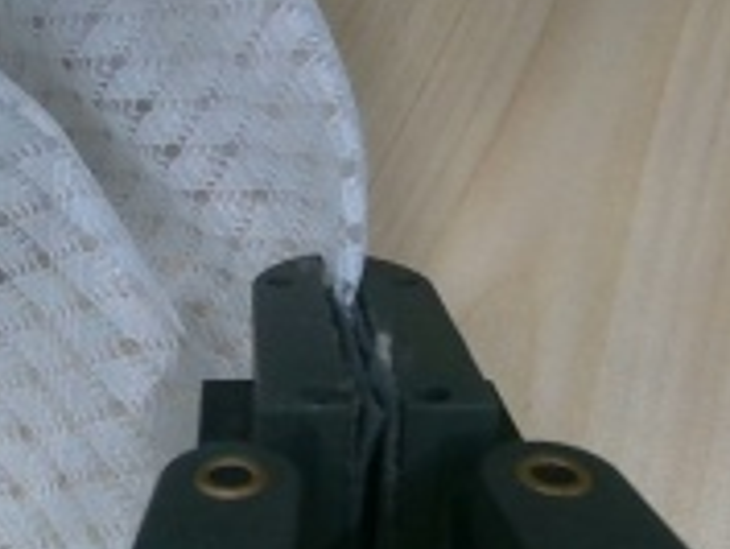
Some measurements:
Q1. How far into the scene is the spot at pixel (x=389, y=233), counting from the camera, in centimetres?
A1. Somewhere near 12.7 centimetres.

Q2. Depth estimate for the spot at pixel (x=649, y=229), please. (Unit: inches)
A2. 5.3 inches.

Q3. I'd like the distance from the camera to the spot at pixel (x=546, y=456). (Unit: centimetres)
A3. Somewhere near 7.1 centimetres.

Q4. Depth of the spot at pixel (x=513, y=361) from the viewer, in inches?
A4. The depth is 4.8 inches.

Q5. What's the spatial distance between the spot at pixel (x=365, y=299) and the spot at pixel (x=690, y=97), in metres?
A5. Roughly 0.081 metres.

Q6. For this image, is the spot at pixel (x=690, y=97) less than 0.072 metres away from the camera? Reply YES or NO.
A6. NO

